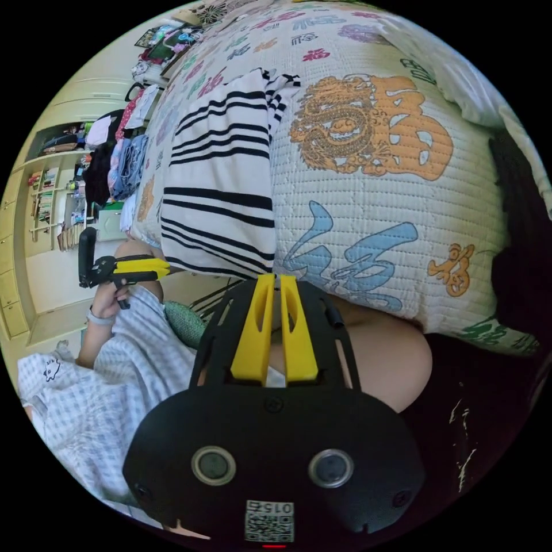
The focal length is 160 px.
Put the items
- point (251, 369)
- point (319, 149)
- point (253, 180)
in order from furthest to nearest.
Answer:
point (253, 180)
point (319, 149)
point (251, 369)

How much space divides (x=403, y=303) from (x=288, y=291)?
0.129 metres

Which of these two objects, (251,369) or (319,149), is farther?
(319,149)

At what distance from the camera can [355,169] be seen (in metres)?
0.120

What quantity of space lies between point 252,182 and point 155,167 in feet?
1.545

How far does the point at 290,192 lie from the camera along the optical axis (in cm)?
15.8

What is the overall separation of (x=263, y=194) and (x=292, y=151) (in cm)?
6.1

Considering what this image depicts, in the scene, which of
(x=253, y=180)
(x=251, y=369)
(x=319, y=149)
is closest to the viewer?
(x=251, y=369)

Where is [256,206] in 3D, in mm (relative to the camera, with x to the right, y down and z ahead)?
(-21, -84, 174)

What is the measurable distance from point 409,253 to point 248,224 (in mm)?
172

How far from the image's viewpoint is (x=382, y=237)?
12.2 cm

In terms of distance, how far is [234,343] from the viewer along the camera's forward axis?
0.071 metres

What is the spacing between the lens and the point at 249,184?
17.1cm

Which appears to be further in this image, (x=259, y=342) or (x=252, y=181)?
(x=252, y=181)

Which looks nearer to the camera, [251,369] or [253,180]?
[251,369]

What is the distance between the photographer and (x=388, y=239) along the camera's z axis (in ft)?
0.395

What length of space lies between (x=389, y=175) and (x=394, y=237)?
0.188ft

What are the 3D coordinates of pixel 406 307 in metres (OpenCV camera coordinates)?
(0.138, 0.029, 0.136)

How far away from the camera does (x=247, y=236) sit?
193 millimetres

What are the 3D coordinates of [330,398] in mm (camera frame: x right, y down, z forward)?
(19, 41, 45)

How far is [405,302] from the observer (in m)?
0.133

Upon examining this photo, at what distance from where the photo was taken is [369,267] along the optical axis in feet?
0.453

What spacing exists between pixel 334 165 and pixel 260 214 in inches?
3.75
